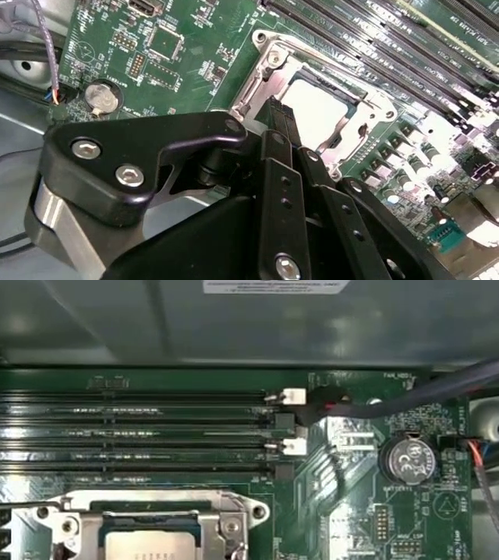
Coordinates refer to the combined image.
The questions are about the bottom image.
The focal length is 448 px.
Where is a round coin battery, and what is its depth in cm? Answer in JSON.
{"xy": [408, 460], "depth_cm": 19.2}
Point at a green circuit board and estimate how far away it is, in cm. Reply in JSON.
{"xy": [350, 521], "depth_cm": 19.7}
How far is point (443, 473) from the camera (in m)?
0.199
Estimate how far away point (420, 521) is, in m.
0.197
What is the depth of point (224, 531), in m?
0.189
